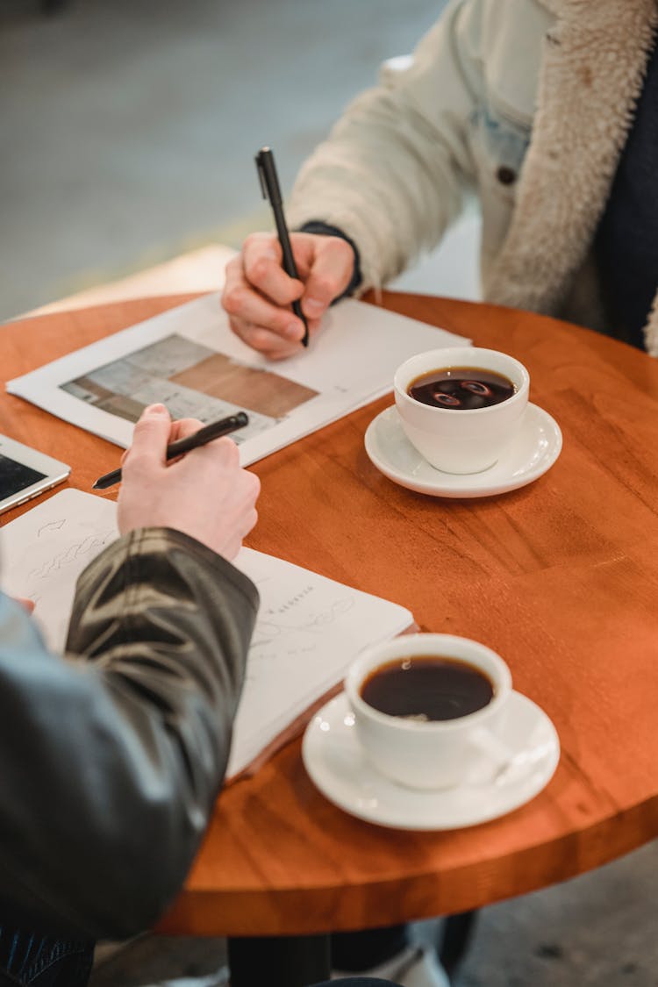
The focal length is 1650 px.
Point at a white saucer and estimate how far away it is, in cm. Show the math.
Position in the image: (428, 806)
Endpoints: (310, 775), (554, 768)
Apparent span = sqrt((554 - 310)^2 + (775 - 768)^2) = 244 px
True span ≈ 13.1 cm
Depth = focal length * true span / apparent span = 1650 * 13.1 / 244 = 88.6 cm
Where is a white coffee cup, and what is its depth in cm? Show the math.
Position in the image: (432, 739)
Endpoints: (355, 661), (499, 770)
Apparent span = sqrt((499 - 355)^2 + (770 - 661)^2) = 181 px
True span ≈ 9.4 cm
Depth = focal length * true span / apparent span = 1650 * 9.4 / 181 = 85.7 cm
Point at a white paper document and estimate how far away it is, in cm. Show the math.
Position in the image: (228, 373)
Endpoints: (7, 389), (465, 341)
Apparent span = sqrt((465 - 7)^2 + (389 - 341)^2) = 461 px
True span ≈ 35.4 cm
Depth = focal length * true span / apparent span = 1650 * 35.4 / 461 = 126.7 cm
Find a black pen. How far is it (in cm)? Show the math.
Position in the image: (279, 220)
Endpoints: (261, 147), (307, 345)
Apparent span = sqrt((307 - 261)^2 + (345 - 147)^2) = 203 px
True span ≈ 15.5 cm
Depth = focal length * true span / apparent span = 1650 * 15.5 / 203 = 126.0 cm
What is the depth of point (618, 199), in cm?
141.2
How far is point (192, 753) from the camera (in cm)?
85.9
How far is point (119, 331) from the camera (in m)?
1.352
